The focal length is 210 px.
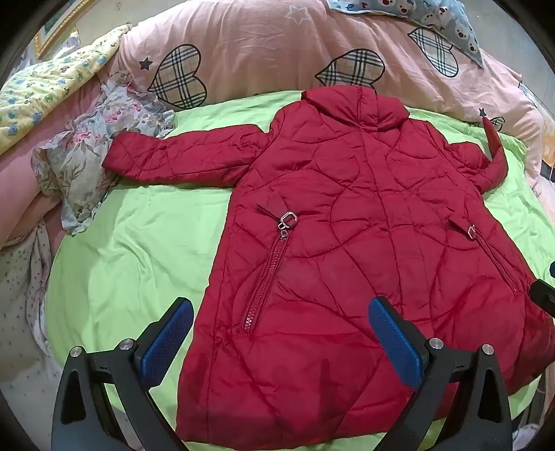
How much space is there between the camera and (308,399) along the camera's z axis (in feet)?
0.53

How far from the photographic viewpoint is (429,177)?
34.9cm

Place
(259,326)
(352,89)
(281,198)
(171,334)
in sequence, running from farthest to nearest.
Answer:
(352,89) → (281,198) → (259,326) → (171,334)

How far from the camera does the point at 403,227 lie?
0.30 meters

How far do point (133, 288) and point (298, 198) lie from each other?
309 mm

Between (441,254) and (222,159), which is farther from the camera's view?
(222,159)

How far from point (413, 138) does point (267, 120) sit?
1.205 ft

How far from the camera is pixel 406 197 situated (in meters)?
0.33

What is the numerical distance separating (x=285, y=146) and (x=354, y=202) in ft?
0.54

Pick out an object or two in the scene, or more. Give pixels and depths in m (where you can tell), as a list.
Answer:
- green sheet [131, 250]: 0.330 m
- floral garment [90, 156]
- yellow quilt [52, 80]
- red quilted coat [347, 226]: 0.304 m

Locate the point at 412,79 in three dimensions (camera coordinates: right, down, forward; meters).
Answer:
(0.389, -0.447, 0.421)

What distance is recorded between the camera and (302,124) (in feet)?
1.36

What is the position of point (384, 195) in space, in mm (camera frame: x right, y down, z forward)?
(181, -64, 337)

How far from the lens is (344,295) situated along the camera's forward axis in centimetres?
24.5

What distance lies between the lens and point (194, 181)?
0.40 metres

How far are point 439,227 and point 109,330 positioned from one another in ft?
1.86

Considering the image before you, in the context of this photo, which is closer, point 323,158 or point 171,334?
point 171,334

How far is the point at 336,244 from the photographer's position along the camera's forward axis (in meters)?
0.29
